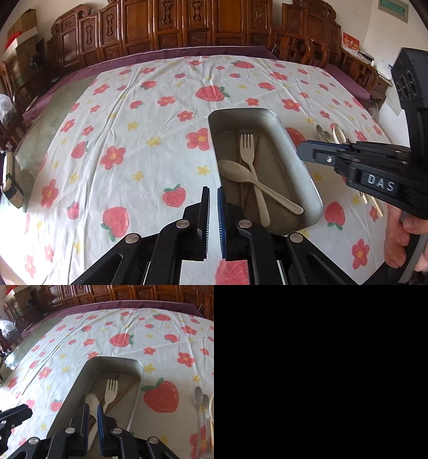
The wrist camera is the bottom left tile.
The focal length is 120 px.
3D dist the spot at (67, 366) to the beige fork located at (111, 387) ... 17.5 centimetres
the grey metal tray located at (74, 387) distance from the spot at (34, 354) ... 37.4 centimetres
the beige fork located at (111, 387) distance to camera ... 24.0 centimetres
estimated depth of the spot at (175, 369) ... 25.5 centimetres
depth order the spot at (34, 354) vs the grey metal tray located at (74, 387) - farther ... the spot at (34, 354)
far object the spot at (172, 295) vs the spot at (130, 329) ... the spot at (172, 295)
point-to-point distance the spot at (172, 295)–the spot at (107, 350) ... 104.4 centimetres
